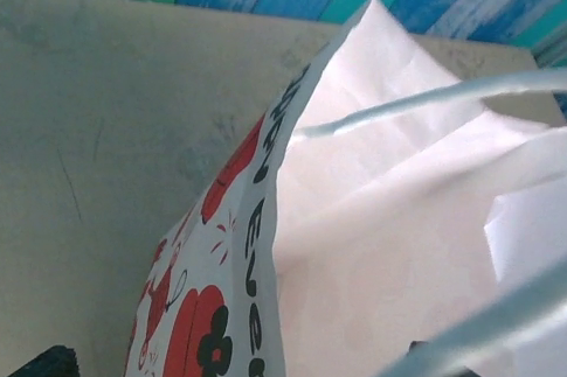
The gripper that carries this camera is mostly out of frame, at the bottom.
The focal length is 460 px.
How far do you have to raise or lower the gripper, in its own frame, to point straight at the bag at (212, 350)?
3.5 cm down.
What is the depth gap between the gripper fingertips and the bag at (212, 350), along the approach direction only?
Approximately 4.2 cm.
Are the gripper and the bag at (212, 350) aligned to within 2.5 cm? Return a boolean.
False
